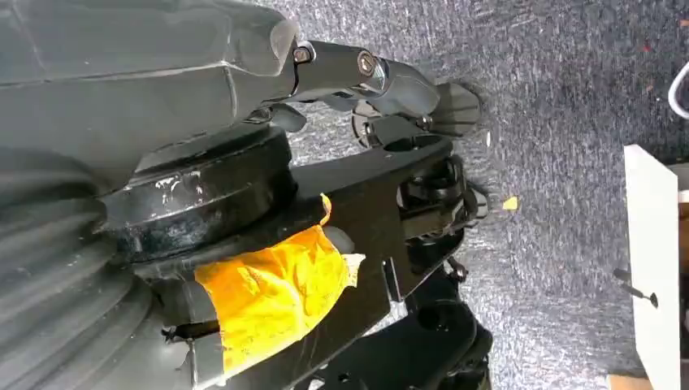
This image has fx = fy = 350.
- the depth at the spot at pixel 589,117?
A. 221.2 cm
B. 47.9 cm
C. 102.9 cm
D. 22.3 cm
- B
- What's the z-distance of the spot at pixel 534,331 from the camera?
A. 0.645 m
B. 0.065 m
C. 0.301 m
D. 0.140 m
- A
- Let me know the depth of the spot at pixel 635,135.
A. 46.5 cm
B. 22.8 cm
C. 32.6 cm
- A
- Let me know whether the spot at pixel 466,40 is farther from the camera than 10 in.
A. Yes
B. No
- A
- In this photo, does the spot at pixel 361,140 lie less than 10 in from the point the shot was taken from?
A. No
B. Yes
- A
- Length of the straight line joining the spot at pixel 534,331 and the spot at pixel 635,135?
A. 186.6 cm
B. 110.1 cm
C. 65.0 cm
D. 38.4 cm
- D
